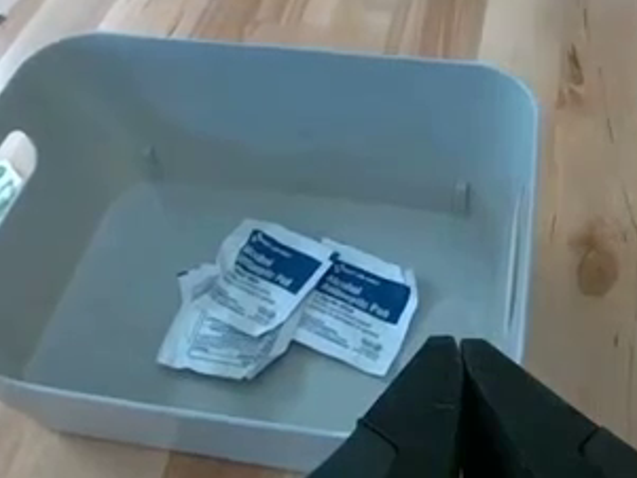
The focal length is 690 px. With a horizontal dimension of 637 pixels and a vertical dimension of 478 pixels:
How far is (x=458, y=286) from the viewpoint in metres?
0.282

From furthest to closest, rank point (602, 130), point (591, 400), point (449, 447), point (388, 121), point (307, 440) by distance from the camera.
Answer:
point (602, 130) > point (388, 121) > point (591, 400) > point (307, 440) > point (449, 447)

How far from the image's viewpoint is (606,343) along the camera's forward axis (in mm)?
261

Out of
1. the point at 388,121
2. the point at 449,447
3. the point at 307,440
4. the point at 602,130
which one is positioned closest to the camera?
the point at 449,447

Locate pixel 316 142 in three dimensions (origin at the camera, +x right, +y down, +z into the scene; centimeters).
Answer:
(0.0, -4.1, 29.5)

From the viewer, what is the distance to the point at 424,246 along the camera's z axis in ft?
0.974

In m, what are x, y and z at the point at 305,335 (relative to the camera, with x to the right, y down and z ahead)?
(-0.004, 0.038, 0.273)

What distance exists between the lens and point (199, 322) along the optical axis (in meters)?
0.281

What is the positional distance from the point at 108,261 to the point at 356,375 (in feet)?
0.408

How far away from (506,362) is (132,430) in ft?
0.585

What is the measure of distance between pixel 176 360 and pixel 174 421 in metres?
0.055

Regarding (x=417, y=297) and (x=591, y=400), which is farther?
(x=417, y=297)

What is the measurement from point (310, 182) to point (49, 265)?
114mm

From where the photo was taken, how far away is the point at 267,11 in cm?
41.6

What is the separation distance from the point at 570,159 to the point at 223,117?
163 millimetres

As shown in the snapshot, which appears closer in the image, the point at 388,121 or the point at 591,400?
the point at 591,400

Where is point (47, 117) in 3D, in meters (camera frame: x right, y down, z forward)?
(-0.105, -0.048, 0.286)

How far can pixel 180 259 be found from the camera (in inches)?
12.19

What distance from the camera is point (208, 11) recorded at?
0.424m

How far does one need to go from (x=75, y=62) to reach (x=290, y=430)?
0.174 metres

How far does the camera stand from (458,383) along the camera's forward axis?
3.40 inches

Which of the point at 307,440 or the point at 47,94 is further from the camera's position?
the point at 47,94

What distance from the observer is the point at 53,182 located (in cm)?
29.5
